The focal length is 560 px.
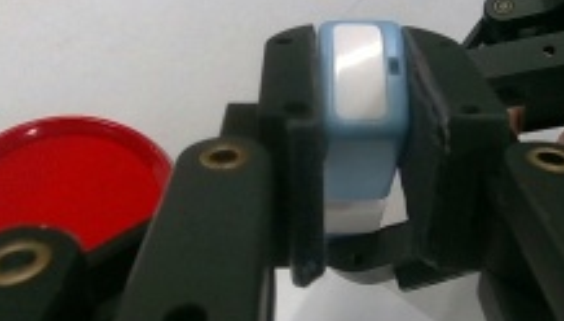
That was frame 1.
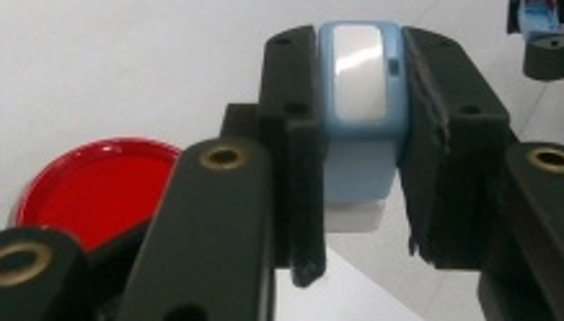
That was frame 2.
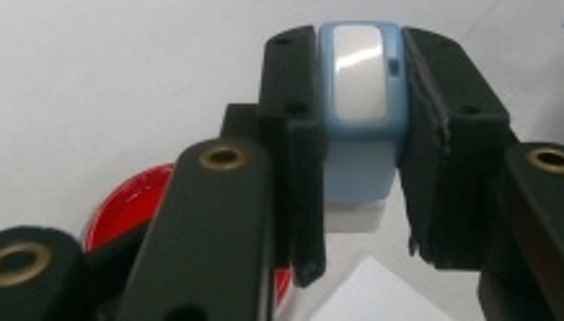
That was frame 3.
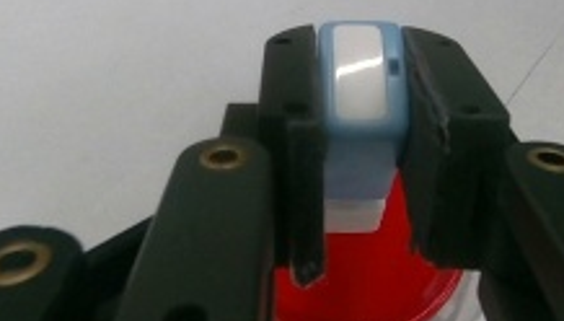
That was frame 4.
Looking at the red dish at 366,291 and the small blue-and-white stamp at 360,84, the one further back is the red dish.
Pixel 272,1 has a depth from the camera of 223 millimeters.
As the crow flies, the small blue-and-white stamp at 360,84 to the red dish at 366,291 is 69 millimeters.
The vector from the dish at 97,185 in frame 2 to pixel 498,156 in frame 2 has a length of 169 millimeters.
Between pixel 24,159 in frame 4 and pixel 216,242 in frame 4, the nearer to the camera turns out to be pixel 216,242 in frame 4.
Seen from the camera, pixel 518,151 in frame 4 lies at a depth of 79 millimeters.
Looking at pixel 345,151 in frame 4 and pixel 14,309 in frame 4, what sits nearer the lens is pixel 14,309 in frame 4.
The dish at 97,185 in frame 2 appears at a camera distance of 217 millimeters.
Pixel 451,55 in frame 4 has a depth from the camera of 100 millimeters.
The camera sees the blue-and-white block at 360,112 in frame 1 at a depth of 98 millimeters.
